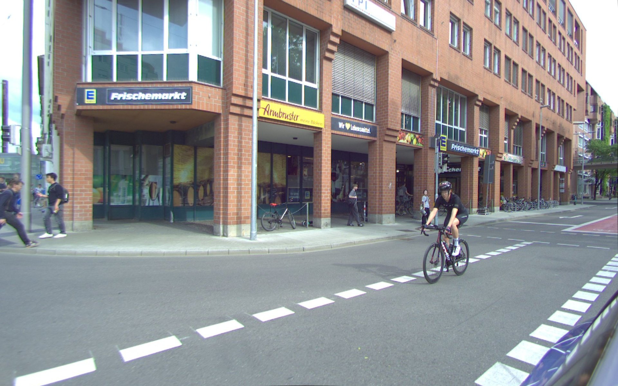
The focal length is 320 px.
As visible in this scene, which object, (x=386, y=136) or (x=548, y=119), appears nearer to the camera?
(x=386, y=136)

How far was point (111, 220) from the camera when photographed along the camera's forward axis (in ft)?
42.1

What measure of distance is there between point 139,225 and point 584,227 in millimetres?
18164

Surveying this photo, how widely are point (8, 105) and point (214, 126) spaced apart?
4163 cm

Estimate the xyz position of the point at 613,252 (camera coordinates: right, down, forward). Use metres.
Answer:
(7.76, 1.53, 8.03)

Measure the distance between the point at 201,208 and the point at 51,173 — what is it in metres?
5.25

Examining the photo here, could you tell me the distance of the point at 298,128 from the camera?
11866mm

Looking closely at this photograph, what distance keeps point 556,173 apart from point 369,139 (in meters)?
29.3

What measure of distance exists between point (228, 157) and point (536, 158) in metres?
29.2

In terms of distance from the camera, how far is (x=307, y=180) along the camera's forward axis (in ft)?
56.4

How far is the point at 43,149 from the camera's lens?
1454 cm

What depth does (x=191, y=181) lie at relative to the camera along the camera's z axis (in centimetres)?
1299

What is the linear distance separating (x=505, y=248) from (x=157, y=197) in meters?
12.4

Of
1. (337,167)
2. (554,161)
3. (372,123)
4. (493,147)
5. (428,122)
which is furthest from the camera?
(554,161)

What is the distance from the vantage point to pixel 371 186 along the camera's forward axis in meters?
14.7

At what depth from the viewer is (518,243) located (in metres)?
9.70

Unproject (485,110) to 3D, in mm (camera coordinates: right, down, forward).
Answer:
(12787, -5333, 22572)

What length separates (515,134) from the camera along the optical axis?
28.7m

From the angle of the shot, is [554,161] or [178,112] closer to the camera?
[178,112]

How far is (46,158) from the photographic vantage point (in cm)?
1471

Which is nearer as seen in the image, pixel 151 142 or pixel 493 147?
pixel 151 142

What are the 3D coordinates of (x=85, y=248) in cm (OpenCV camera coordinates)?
(-529, 136, 770)

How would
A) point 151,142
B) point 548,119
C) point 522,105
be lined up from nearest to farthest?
point 151,142
point 522,105
point 548,119
